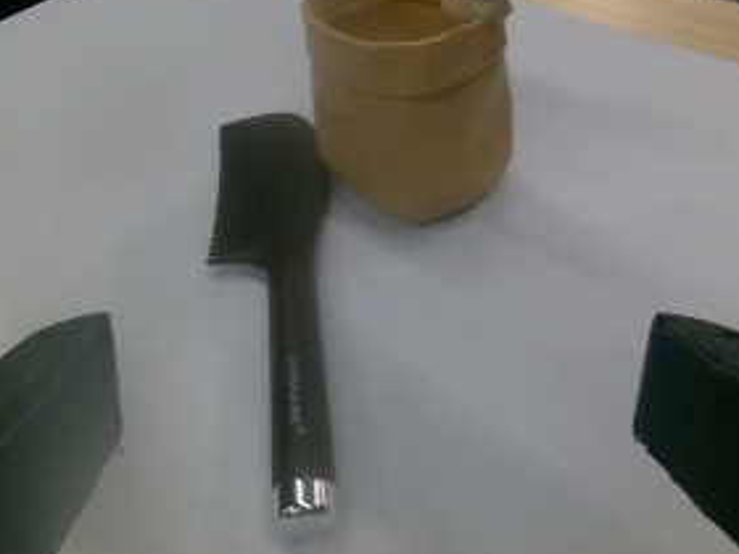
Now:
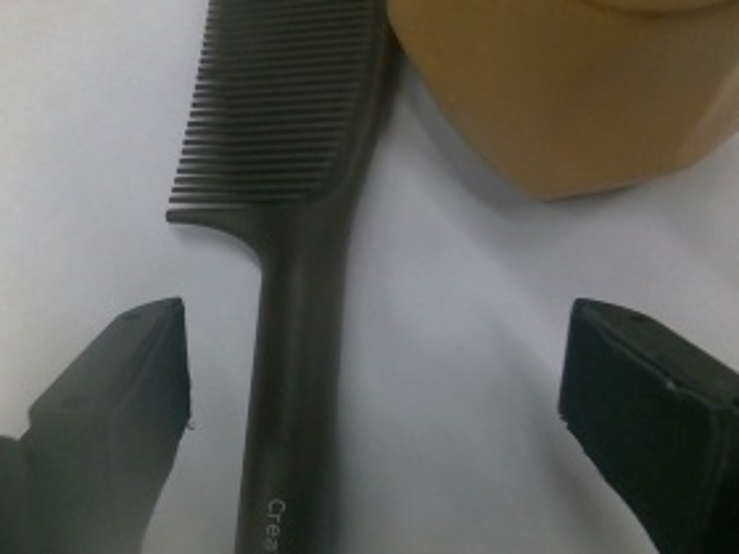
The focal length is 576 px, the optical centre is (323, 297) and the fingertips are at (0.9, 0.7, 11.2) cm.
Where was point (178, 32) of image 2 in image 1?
[201, 186]
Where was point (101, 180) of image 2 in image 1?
[162, 256]
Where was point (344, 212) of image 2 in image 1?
[310, 240]
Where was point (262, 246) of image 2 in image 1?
[264, 264]
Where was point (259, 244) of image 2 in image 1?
[263, 263]
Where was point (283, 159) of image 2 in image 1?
[272, 220]
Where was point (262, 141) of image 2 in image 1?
[259, 214]
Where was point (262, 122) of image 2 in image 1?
[258, 206]
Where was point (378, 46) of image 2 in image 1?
[317, 168]
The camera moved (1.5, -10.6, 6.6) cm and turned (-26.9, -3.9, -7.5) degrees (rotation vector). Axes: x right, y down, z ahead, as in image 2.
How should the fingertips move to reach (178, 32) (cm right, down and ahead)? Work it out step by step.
Same point in image 1: (201, 186)
Lens distortion: small
Corrected for the turn = (201, 186) rotated by (26.9, 3.9, 7.5) degrees = (257, -163)
Shift in y = -163 - 32 = -195 px
Pixels from centre = -163 - 297 = -460 px
Depth = (focal length × move down - pixels from centre × move ahead) / shift = (576 × (-10.6) - (-460) × 6.6) / (-195) = (-6105.6 - (-3036)) / (-195) = -3069.6 / (-195) = 15.7 cm
Right of the camera = (x - centre x) × depth / focal length = (178 - 323) × 15.7 / 576 = -4.0 cm
Down from the camera = (y - centre y) × depth / focal length = (32 - 297) × 15.7 / 576 = -7.2 cm
Offset = (right, down, depth) - fingertips = (-4.0, -7.2, 15.7) - (0.9, 0.7, 11.2) = (-4.9, -7.9, 4.5) cm
If I closed now, would that point be between the fingertips? no
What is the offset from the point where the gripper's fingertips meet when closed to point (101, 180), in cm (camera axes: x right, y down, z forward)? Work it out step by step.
Same point in image 1: (162, 256)
Lens distortion: small
Corrected for the turn = (162, 256) rotated by (26.9, 3.9, 7.5) degrees = (208, -68)
Shift in y = -68 - 180 = -248 px
Pixels from centre = -68 - 297 = -365 px
Depth = (focal length × move down - pixels from centre × move ahead) / shift = (576 × (-10.6) - (-365) × 6.6) / (-248) = (-6105.6 - (-2409)) / (-248) = -3696.6 / (-248) = 14.9 cm
Right of the camera = (x - centre x) × depth / focal length = (101 - 323) × 14.9 / 576 = -5.7 cm
Down from the camera = (y - centre y) × depth / focal length = (180 - 297) × 14.9 / 576 = -3.0 cm
Offset = (right, down, depth) - fingertips = (-5.7, -3.0, 14.9) - (0.9, 0.7, 11.2) = (-6.6, -3.7, 3.7) cm
If I closed now, would that point be between the fingertips? no
